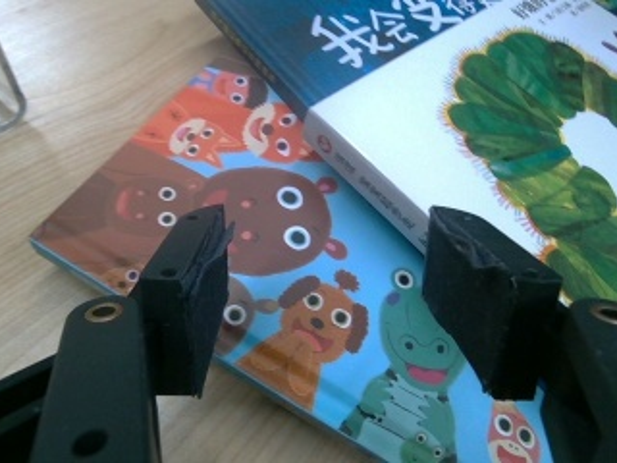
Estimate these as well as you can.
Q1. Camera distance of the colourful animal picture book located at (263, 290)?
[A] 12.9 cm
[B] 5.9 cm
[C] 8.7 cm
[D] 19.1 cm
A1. A

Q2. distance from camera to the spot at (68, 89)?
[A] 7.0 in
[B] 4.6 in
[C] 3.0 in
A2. A

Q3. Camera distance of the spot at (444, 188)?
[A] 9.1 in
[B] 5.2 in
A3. B

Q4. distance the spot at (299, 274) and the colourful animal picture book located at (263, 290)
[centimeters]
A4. 1.3 cm

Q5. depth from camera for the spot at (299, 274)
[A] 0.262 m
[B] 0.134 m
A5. B

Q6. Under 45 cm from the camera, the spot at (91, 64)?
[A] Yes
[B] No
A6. A

